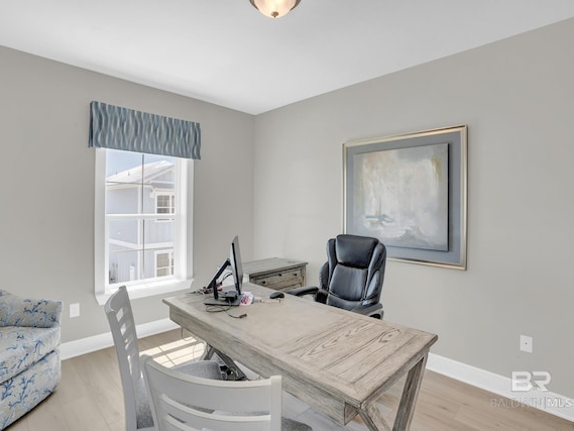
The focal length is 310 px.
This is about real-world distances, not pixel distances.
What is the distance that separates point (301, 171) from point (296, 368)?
2.77m

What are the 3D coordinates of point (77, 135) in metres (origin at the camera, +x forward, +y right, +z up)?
(2.83, -1.92, 0.73)

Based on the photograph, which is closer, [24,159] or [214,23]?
[214,23]

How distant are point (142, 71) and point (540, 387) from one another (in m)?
4.06

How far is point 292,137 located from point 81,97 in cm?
219

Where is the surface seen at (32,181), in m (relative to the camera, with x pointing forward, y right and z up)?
(2.61, -2.15, 0.29)

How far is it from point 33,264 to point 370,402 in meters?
2.90

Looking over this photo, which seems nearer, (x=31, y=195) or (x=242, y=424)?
(x=242, y=424)

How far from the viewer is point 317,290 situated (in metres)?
2.60

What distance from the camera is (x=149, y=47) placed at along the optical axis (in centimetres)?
247

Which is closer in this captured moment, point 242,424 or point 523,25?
point 242,424

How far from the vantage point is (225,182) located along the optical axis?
3970 millimetres

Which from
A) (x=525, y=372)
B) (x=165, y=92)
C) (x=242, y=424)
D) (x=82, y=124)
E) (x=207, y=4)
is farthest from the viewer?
(x=165, y=92)

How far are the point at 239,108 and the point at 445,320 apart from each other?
128 inches

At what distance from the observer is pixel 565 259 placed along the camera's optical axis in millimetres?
2141

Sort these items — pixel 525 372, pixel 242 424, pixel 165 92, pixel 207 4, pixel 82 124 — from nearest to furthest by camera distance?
pixel 242 424, pixel 207 4, pixel 525 372, pixel 82 124, pixel 165 92

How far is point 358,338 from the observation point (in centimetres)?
147

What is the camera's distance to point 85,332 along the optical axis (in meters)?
2.89

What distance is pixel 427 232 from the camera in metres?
2.71

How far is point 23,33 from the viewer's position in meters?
2.27

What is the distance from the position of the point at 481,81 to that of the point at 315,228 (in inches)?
78.7

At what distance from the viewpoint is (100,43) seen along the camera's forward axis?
2.41 meters

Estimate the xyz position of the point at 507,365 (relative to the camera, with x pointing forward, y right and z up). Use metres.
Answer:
(2.37, 1.63, -1.11)
